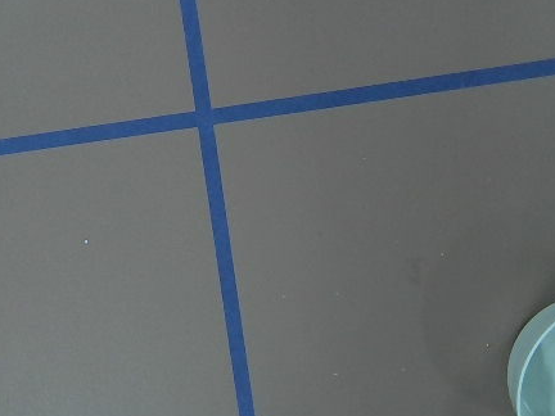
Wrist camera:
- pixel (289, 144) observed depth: 38 cm
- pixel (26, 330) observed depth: 39 cm
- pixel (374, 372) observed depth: 39 cm
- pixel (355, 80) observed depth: 37 cm
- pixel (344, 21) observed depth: 37 cm
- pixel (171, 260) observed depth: 38 cm
